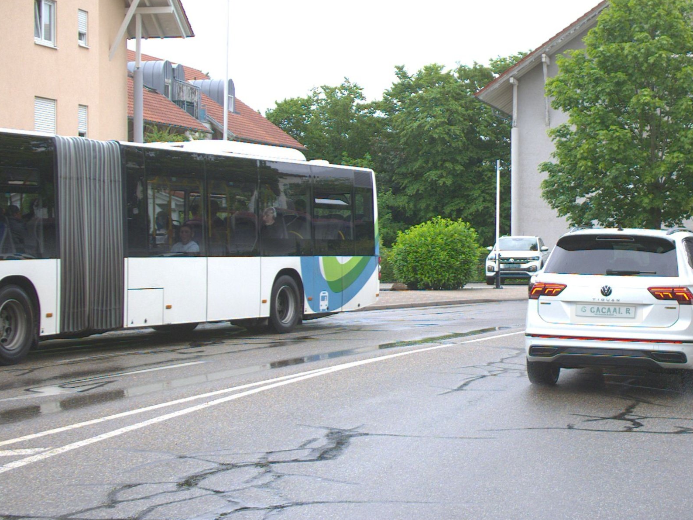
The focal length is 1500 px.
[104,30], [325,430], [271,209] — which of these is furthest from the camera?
[104,30]

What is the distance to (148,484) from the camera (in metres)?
9.27

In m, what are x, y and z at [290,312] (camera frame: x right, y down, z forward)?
(-0.87, 0.81, 23.32)

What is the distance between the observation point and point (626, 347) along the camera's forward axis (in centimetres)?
1392

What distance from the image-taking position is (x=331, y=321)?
27070 mm

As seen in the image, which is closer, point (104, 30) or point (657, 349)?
point (657, 349)

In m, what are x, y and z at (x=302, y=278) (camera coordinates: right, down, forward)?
(-0.71, 0.30, 23.85)

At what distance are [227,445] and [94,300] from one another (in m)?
8.53

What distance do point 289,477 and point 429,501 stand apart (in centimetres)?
125

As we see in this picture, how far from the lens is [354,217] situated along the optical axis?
1049 inches

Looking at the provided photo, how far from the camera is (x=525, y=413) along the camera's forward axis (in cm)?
1347

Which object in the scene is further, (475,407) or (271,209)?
(271,209)

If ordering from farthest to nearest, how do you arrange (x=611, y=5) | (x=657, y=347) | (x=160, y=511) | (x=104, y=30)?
(x=611, y=5)
(x=104, y=30)
(x=657, y=347)
(x=160, y=511)

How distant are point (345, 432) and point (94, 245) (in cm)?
815

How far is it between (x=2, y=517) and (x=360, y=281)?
17279mm

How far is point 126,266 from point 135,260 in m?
0.19

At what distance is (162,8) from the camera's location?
160ft

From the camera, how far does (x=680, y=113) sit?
50130 millimetres

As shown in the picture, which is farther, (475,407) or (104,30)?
(104,30)

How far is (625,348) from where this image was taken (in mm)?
13961

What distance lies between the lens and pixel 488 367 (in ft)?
57.3

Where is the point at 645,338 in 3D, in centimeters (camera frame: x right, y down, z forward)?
(279, 73, 1393)

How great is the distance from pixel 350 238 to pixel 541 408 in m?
11.8
